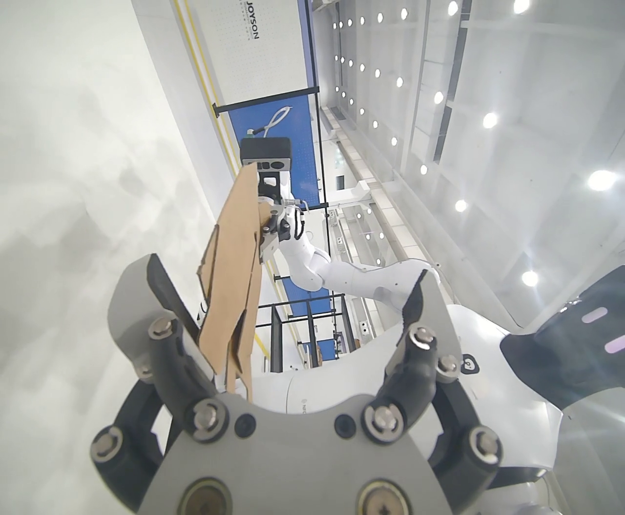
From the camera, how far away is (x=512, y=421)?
0.296m

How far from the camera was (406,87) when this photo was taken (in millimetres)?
4800

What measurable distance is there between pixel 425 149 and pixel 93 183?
19.002 feet

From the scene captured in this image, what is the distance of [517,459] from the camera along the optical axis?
0.277 metres

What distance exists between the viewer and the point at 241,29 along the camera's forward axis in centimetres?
206.2

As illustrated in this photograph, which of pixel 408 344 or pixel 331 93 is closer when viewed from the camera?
pixel 408 344

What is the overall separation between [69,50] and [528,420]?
0.765m

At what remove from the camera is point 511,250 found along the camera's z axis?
351.2 centimetres

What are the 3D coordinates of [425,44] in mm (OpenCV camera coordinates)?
(2387, -4095, 4084)

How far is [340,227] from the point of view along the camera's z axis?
6503mm

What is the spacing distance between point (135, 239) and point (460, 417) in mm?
405

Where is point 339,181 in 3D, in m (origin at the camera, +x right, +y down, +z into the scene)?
(1.173, -2.336, 6.766)

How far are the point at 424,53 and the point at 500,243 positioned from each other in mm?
3799

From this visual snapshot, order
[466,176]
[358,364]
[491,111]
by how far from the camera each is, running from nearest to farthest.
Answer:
[358,364] → [491,111] → [466,176]

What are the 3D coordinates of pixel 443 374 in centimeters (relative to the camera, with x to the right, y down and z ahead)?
(4.5, 3.5, 7.1)

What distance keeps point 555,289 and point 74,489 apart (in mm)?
4719

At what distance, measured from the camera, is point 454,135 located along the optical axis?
4.046 meters

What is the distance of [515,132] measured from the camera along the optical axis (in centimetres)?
305.7

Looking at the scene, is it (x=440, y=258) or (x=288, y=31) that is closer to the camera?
(x=288, y=31)

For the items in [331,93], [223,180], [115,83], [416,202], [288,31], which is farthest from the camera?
[331,93]

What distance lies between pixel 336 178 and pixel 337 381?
272.68 inches

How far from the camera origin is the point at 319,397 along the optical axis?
46.8 cm
